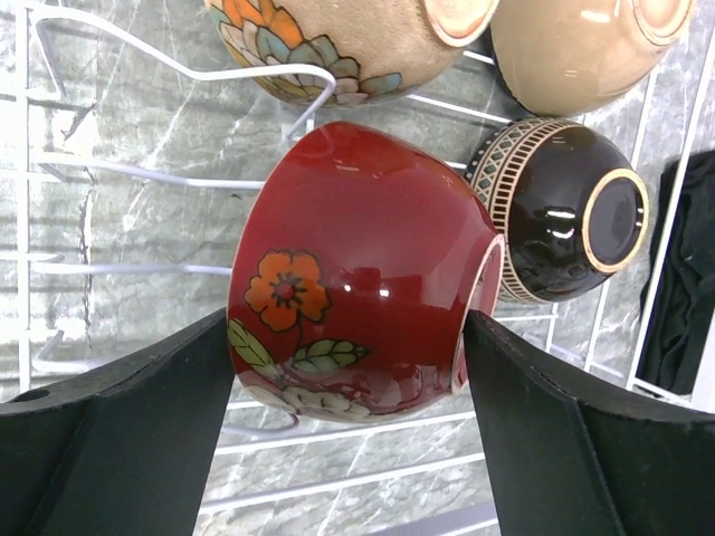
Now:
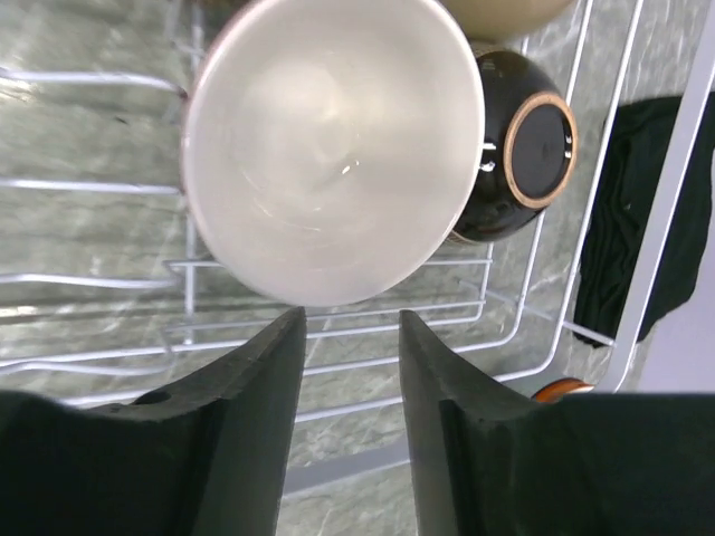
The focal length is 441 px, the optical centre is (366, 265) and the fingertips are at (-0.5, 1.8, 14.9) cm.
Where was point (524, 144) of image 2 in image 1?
[600, 214]
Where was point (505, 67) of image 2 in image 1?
[575, 142]
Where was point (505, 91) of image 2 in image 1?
[580, 165]
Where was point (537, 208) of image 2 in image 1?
[610, 272]
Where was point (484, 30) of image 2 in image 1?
[551, 110]
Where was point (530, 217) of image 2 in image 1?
[601, 280]
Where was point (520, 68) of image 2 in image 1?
[589, 143]
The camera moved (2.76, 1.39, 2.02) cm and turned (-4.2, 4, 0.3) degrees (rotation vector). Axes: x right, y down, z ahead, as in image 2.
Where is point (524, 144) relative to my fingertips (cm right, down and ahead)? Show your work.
Same point in image 1: (600, 214)
Lens distortion: small
With the camera's turn undone = (600, 214) rotated by (4.2, -4, -0.3) degrees = (564, 182)
Disparity in x = 564 - 524 = 40 px
Pixels from centre = 564 - 366 = 198 px
Depth = (focal length * move right - pixels from centre * move ahead) / disparity = (441 * 2.76 - 198 * 2.02) / 40 = (1217.16 - 399.96) / 40 = 817.2 / 40 = 20.4 cm
Right of the camera = (x - centre x) * depth / focal length = (524 - 366) * 20.4 / 441 = 7.3 cm
Down from the camera = (y - centre y) * depth / focal length = (144 - 265) * 20.4 / 441 = -5.6 cm
Offset = (right, down, depth) - fingertips = (7.3, -5.6, 20.4) - (-0.5, 1.8, 14.9) = (7.8, -7.4, 5.5) cm
Is that point where the fingertips would close? no
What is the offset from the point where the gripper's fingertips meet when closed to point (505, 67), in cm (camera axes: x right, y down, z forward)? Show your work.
Same point in image 1: (575, 142)
Lens distortion: small
With the camera's turn undone = (575, 142) rotated by (4.2, -4, -0.3) degrees = (542, 110)
Disparity in y = 110 - 67 = 43 px
Pixels from centre = 110 - 265 = -155 px
Depth = (focal length * move down - pixels from centre * move ahead) / disparity = (441 * 1.39 - (-155) * 2.02) / 43 = (612.99 - (-313.1)) / 43 = 926.09 / 43 = 21.5 cm
Right of the camera ~ 6.9 cm
Down from the camera ~ -9.8 cm
Offset = (right, down, depth) - fingertips = (6.9, -9.8, 21.5) - (-0.5, 1.8, 14.9) = (7.4, -11.6, 6.6) cm
Is that point where the fingertips would close? no
